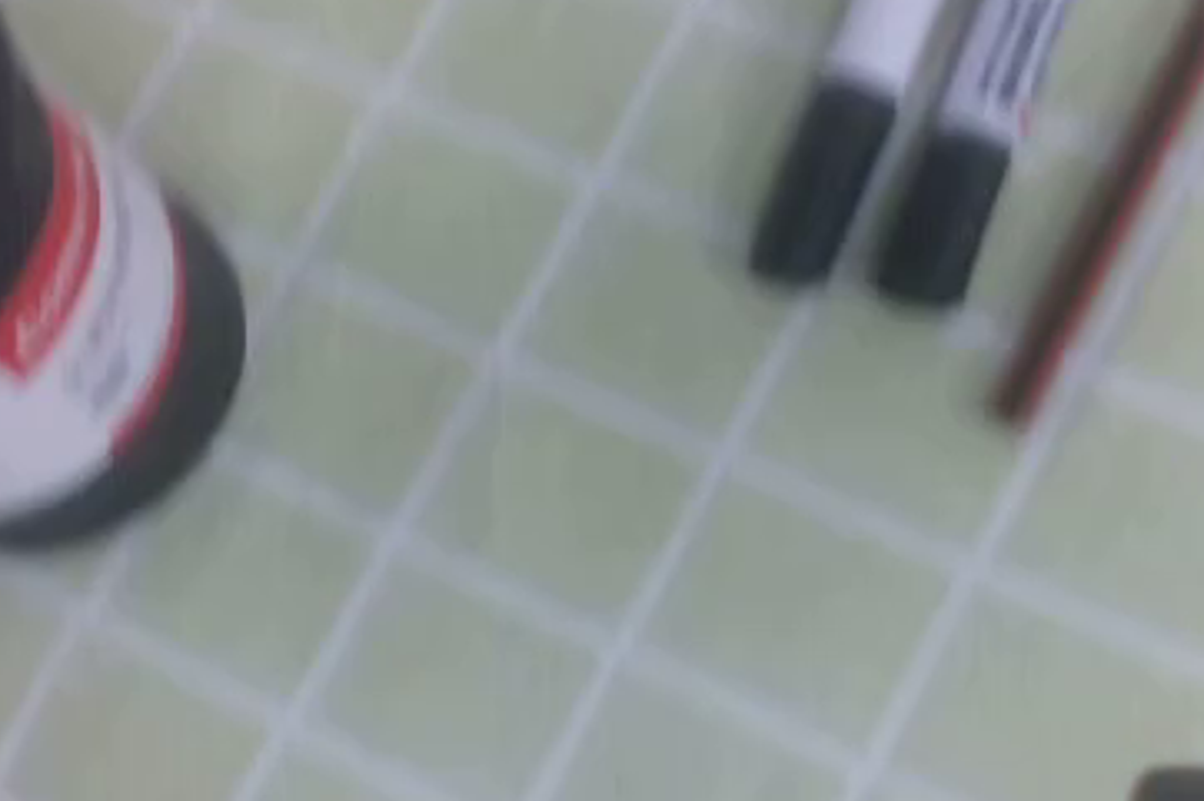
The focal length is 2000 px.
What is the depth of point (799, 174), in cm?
35.8
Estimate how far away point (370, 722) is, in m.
0.358
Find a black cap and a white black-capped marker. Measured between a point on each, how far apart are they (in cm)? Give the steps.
Black cap: pixel (833, 161), depth ≈ 35.6 cm
White black-capped marker: pixel (966, 167), depth ≈ 34.9 cm
Gap in the image plane ≈ 2.2 cm
Depth gap = 35.6 - 34.9 = 0.7 cm
Straight-line distance = √(gap in the image plane² + depth gap²) = √(2.2² + 0.7²) = 2.3 cm
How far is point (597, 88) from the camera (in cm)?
38.2
